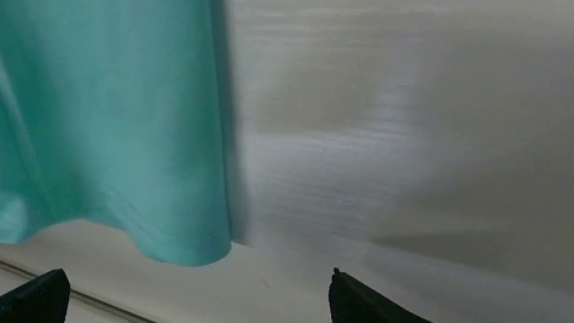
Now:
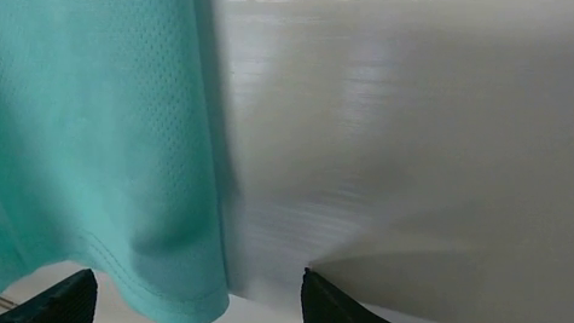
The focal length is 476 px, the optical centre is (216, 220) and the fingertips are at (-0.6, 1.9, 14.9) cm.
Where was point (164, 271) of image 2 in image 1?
[174, 212]
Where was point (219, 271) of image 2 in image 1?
[223, 217]
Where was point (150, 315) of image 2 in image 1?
[161, 254]
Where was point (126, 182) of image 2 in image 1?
[145, 127]
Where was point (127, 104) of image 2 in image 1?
[149, 53]
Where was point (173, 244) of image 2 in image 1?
[183, 184]
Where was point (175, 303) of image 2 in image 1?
[183, 239]
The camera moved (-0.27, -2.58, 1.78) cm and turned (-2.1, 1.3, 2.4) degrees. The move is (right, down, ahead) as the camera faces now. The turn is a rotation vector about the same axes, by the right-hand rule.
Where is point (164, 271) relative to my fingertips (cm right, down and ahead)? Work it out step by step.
Same point in image 1: (174, 212)
Lens distortion: small
With the camera's turn undone = (174, 212) rotated by (2.1, -1.3, -2.4) degrees = (162, 196)
Parallax in y = 196 − 271 = -75 px
Pixels from centre = 196 − 220 = -24 px
Depth = (focal length × move down − pixels from centre × move ahead) ÷ parallax = (476 × (-2.58) − (-24) × 1.78) ÷ (-75) = (-1228.08 − (-42.72)) ÷ (-75) = -1185.36 ÷ (-75) = 15.8 cm
Right of the camera = (x − centre x) × depth ÷ focal length = (164 − 216) × 15.8 ÷ 476 = -1.7 cm
Down from the camera = (y − centre y) × depth ÷ focal length = (271 − 220) × 15.8 ÷ 476 = 1.7 cm
Offset = (right, down, depth) − fingertips = (-1.7, 1.7, 15.8) − (-0.6, 1.9, 14.9) = (-1.1, -0.2, 0.9) cm
Would closing now pinch that exact spot? maybe
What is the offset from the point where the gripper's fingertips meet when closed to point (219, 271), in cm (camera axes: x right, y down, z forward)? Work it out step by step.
Same point in image 1: (223, 217)
Lens distortion: small
With the camera's turn undone = (223, 217) rotated by (2.1, -1.3, -2.4) degrees = (212, 199)
Parallax in y = 199 − 271 = -72 px
Pixels from centre = 199 − 220 = -21 px
Depth = (focal length × move down − pixels from centre × move ahead) ÷ parallax = (476 × (-2.58) − (-21) × 1.78) ÷ (-72) = (-1228.08 − (-37.38)) ÷ (-72) = -1190.7 ÷ (-72) = 16.5 cm
Right of the camera = (x − centre x) × depth ÷ focal length = (219 − 216) × 16.5 ÷ 476 = 0.1 cm
Down from the camera = (y − centre y) × depth ÷ focal length = (271 − 220) × 16.5 ÷ 476 = 1.8 cm
Offset = (right, down, depth) − fingertips = (0.1, 1.8, 16.5) − (-0.6, 1.9, 14.9) = (0.7, -0.1, 1.6) cm
Would closing now pinch that exact spot? maybe
